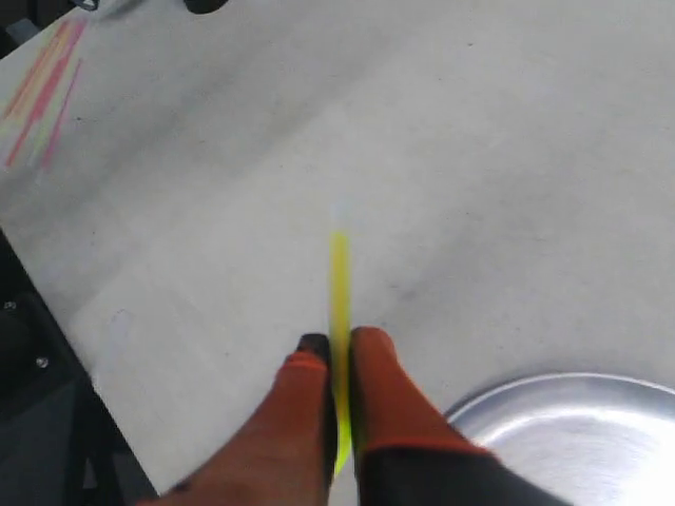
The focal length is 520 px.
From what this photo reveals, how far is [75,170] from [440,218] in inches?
15.01

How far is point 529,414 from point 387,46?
1.204ft

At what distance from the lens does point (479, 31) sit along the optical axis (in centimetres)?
52.3

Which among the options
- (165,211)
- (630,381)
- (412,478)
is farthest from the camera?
(165,211)

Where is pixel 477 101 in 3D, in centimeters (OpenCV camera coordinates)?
(13.1, -11.7, 48.4)

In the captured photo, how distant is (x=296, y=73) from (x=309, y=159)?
0.369ft

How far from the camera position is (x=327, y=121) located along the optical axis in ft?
1.655

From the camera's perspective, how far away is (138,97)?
0.580 m

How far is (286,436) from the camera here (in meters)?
0.075

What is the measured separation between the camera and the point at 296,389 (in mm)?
89

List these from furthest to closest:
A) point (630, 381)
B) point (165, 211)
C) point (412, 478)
point (165, 211)
point (630, 381)
point (412, 478)

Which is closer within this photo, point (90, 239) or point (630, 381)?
point (630, 381)

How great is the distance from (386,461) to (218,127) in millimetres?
500

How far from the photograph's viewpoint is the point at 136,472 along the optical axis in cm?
39.6

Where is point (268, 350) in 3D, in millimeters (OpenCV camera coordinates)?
(-53, 96, 409)

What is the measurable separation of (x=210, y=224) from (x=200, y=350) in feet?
0.386

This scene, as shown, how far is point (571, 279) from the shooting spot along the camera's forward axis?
39.0 centimetres

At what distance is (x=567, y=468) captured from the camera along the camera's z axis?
1.079 ft

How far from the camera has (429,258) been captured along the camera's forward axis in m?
0.421

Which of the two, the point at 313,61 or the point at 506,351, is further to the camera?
the point at 313,61

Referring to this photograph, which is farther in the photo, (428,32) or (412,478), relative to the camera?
(428,32)

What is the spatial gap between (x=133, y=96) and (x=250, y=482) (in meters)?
0.589

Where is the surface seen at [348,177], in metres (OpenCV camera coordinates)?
(0.012, -0.046, 0.469)
